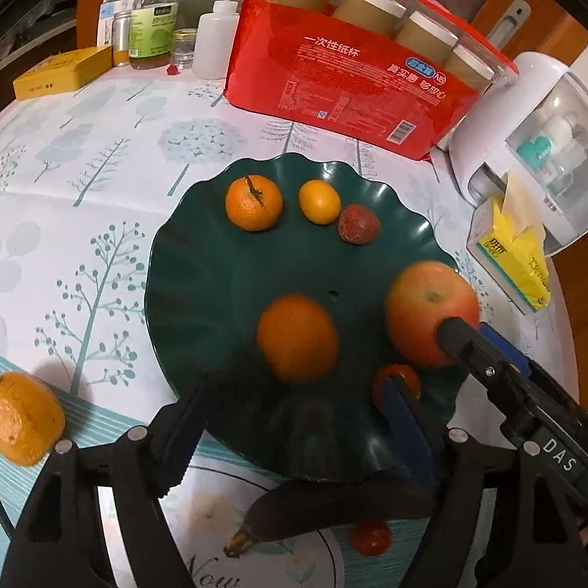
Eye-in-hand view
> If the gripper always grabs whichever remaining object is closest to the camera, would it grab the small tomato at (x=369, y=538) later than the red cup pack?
No
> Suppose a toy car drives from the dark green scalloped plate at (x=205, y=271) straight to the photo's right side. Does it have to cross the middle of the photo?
Yes
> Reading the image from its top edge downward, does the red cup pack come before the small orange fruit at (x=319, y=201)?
Yes
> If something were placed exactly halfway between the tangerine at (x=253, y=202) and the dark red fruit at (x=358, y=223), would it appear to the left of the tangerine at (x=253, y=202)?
No
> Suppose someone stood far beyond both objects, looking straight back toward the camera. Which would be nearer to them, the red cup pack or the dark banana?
The red cup pack
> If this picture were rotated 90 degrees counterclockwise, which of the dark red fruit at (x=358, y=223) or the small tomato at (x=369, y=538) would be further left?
The dark red fruit
